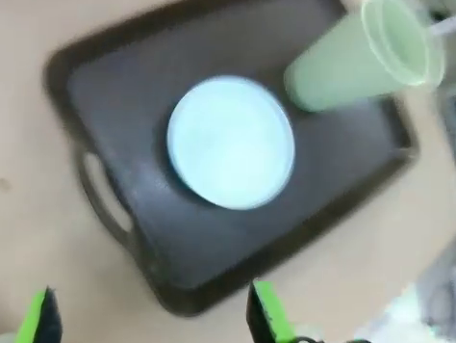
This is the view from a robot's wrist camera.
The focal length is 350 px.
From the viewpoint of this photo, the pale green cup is 23 cm away.
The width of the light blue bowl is 12 cm.
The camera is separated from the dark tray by 34 cm.
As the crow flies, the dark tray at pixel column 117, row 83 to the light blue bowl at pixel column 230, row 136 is 13 cm.
